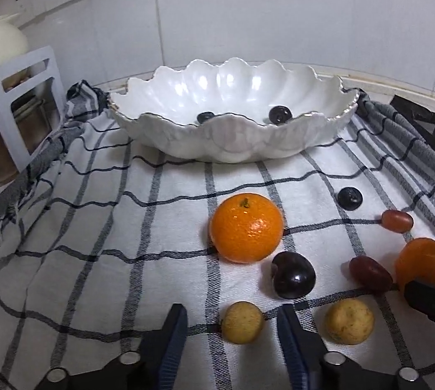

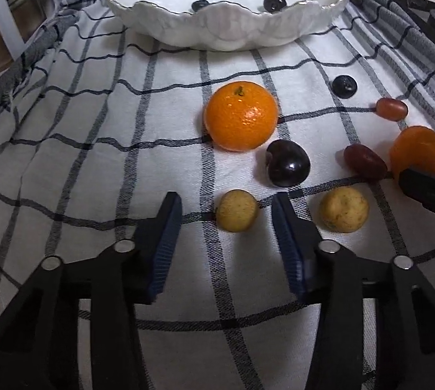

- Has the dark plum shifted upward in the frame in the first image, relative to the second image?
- No
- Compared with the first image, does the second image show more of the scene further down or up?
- Down
